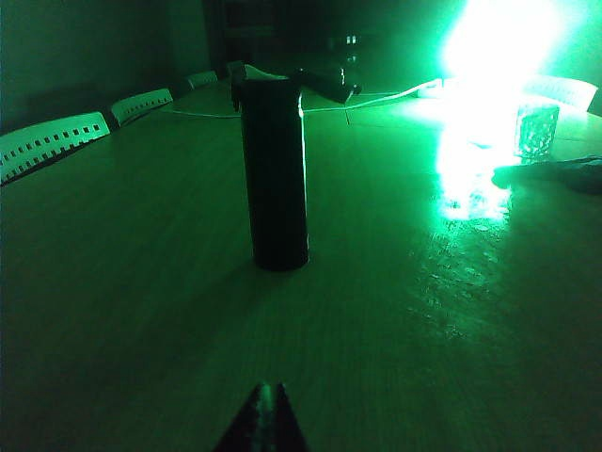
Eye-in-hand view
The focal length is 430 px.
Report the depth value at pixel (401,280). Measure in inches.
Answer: Roughly 17.1 inches from the viewpoint.
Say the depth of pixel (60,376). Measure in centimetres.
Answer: Somewhere near 34.5 centimetres.
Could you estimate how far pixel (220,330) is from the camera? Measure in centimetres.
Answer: It's 38.1 centimetres away.
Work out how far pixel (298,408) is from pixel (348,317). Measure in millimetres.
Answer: About 107 millimetres apart.
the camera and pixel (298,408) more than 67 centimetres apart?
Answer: Nope
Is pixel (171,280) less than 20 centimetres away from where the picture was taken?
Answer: Nope
